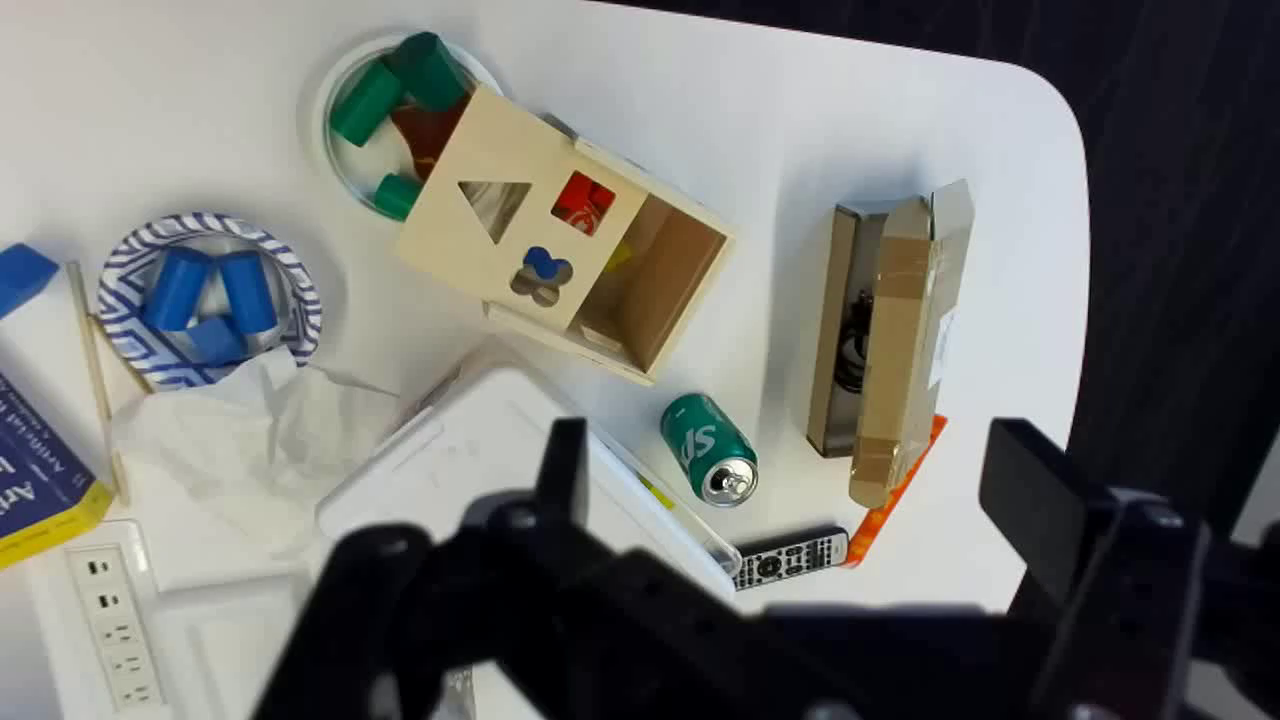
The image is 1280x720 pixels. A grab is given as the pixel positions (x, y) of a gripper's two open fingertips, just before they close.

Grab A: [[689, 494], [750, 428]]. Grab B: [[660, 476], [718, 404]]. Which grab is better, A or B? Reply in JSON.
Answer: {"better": "A", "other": "slips"}

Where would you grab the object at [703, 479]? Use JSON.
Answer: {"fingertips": [[678, 486], [754, 434]]}

